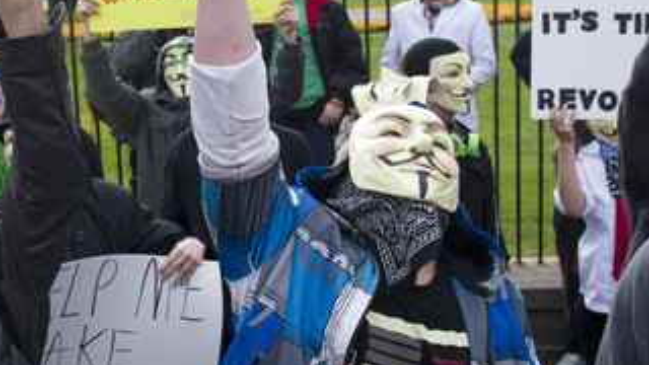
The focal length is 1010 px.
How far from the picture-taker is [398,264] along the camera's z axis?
2.42m

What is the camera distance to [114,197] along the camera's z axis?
12.0ft

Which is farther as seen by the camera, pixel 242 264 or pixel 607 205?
pixel 607 205

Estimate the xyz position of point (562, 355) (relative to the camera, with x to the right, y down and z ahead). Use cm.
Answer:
(136, 99, 574)

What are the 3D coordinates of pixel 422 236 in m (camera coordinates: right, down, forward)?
(0.24, 0.13, 2.44)

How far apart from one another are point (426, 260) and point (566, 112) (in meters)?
2.05

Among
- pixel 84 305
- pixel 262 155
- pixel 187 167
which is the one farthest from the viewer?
pixel 187 167

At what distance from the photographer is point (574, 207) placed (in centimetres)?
468

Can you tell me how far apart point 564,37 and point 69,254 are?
222cm

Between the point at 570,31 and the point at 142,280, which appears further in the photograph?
the point at 570,31

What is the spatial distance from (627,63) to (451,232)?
204 centimetres

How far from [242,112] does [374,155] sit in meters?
0.45

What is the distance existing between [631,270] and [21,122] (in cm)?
153

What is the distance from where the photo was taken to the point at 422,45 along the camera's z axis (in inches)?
203

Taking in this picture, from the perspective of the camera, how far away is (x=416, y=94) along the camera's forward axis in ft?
12.7

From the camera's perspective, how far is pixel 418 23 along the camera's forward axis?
263 inches

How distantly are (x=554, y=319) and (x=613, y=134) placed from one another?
1526 millimetres

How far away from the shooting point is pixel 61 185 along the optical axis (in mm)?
2521

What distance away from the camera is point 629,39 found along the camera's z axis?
13.8 ft

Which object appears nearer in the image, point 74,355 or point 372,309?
point 372,309

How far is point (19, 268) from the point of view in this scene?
8.68 ft

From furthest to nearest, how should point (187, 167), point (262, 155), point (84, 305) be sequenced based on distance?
point (187, 167)
point (84, 305)
point (262, 155)

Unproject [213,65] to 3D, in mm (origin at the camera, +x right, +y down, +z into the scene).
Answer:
(-232, -247, 2131)
